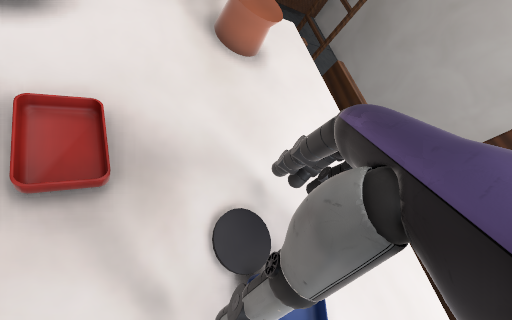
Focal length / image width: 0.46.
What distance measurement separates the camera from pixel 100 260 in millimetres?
248

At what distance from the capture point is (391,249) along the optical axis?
11.8 centimetres

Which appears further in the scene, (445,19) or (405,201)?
(445,19)

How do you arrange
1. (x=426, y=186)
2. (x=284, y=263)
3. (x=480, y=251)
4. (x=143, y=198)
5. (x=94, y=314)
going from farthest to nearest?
(x=143, y=198) → (x=94, y=314) → (x=284, y=263) → (x=426, y=186) → (x=480, y=251)

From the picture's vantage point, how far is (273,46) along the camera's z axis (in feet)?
2.077

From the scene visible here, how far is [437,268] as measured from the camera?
0.086m

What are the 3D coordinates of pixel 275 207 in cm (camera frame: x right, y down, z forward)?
(3.1, 7.5, 39.1)

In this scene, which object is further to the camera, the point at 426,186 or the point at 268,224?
the point at 268,224

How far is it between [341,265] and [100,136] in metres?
0.304

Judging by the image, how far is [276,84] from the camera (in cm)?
55.7

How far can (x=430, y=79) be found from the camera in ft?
6.731

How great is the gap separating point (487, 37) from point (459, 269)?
2483 mm

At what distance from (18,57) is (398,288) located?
0.669 metres

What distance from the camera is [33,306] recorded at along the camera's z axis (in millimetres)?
210

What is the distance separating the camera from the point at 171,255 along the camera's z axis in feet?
0.927

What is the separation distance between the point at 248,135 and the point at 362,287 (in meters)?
0.316

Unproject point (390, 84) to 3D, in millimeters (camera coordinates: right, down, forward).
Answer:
(1264, -710, 2314)

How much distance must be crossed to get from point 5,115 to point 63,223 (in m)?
0.137

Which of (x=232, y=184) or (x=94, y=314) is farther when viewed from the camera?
(x=232, y=184)

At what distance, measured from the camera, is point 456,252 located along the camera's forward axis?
79mm

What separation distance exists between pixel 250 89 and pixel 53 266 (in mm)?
405

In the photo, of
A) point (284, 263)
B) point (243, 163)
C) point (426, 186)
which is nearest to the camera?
point (426, 186)

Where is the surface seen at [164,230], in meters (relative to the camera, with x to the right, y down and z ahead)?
(-0.108, 0.084, 0.292)
